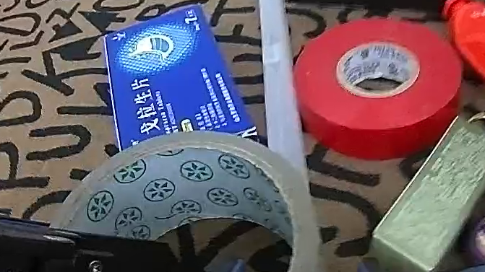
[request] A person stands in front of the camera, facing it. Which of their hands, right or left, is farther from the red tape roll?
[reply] Right
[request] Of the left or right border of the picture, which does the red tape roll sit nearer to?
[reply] Right
